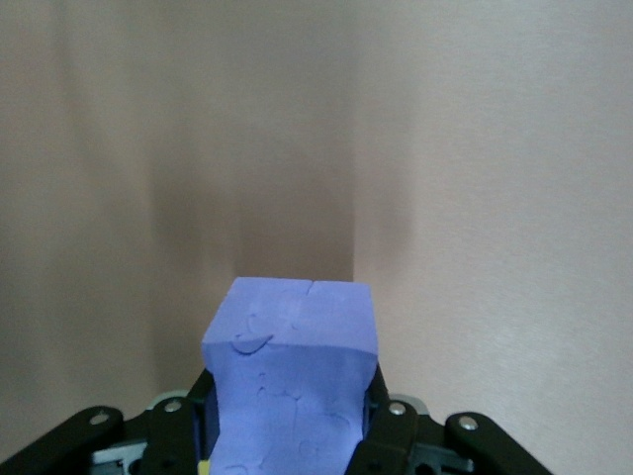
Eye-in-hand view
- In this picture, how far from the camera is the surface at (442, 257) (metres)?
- 0.206 meters.
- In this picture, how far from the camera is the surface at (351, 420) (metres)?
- 0.126 meters.
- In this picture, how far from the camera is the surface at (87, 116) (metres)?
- 0.242 meters.
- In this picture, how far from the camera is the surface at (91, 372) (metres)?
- 0.269 meters.
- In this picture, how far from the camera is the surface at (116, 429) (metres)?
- 0.108 meters.
